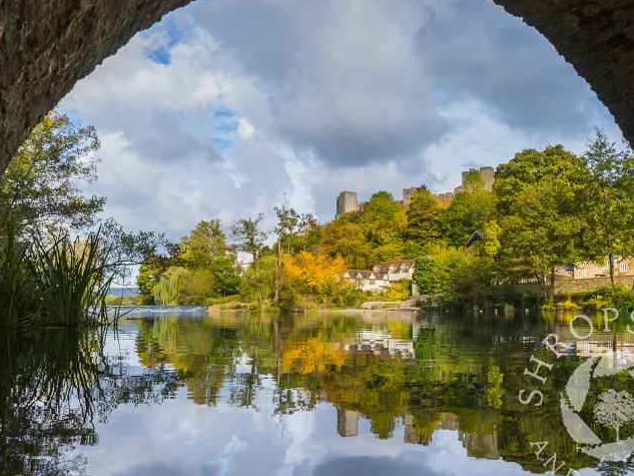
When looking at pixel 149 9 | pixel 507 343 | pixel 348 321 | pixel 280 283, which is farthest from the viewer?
pixel 280 283

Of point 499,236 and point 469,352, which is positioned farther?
point 499,236

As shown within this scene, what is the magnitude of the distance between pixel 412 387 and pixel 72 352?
8.65ft

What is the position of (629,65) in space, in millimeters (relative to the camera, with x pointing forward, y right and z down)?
(5591, 3472, -1912)

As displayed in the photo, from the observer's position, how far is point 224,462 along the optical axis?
1.34 m

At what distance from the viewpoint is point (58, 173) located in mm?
11895

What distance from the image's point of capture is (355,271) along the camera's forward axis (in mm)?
50427

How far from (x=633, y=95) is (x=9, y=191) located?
10888mm

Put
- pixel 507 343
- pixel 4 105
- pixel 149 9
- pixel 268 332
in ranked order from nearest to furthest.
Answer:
pixel 4 105
pixel 149 9
pixel 507 343
pixel 268 332

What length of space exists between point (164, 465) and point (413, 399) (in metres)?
1.13

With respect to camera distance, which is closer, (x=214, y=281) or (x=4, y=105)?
(x=4, y=105)

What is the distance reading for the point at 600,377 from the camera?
8.50ft

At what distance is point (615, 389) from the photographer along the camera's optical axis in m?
2.24

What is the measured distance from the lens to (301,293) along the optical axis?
92.9 ft

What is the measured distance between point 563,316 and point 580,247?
9.08 meters

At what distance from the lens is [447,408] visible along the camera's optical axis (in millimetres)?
1941

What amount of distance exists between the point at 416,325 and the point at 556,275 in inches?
830

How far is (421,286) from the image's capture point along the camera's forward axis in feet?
125

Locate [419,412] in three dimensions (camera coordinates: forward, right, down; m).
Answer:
(1.88, 0.37, 0.63)

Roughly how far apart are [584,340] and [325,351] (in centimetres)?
265

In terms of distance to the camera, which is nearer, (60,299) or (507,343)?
(507,343)

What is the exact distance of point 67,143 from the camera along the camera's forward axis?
11.9 metres

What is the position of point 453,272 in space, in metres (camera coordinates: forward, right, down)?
(27.65, 7.32, 1.83)
